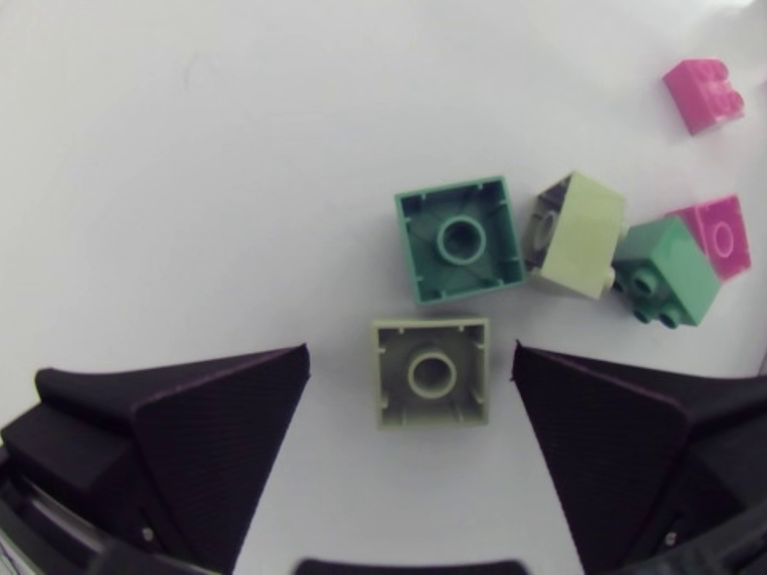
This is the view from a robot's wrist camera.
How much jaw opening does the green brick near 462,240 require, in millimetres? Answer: 30 millimetres
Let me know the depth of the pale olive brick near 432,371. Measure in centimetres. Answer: 10.1 centimetres
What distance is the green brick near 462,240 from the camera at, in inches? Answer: 4.0 inches
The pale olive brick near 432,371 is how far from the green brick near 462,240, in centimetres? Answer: 3.9 centimetres
